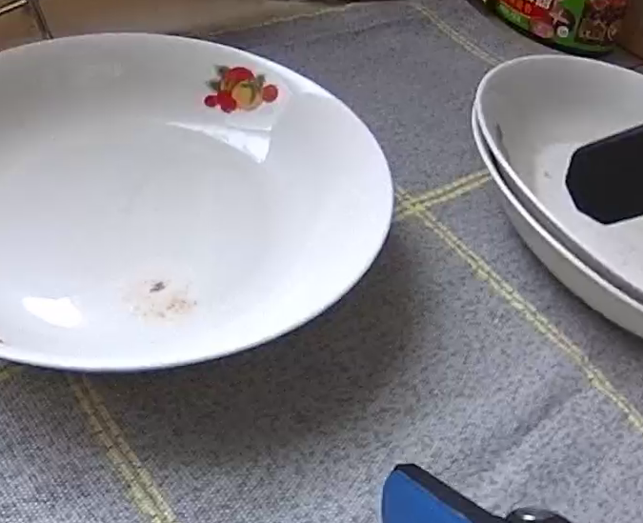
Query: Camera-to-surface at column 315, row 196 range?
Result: 9.8 inches
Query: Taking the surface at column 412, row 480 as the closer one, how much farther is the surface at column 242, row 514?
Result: 1.8 inches
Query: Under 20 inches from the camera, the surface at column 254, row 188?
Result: yes
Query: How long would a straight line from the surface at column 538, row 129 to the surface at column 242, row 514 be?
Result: 8.8 inches
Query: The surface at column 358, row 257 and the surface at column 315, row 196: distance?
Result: 2.0 inches
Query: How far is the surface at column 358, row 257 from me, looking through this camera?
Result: 8.1 inches
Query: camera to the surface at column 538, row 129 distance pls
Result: 12.4 inches
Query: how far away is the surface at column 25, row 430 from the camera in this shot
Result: 7.0 inches
